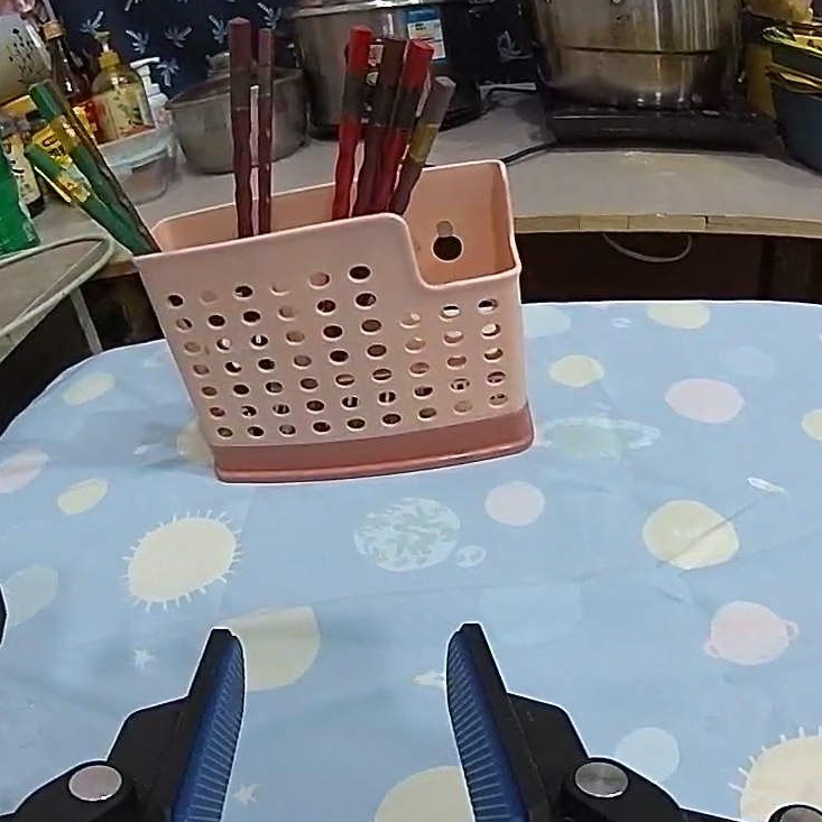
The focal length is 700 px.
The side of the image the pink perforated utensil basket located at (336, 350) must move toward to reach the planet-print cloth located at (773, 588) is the right.
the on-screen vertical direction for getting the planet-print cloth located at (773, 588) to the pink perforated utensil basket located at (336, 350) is up
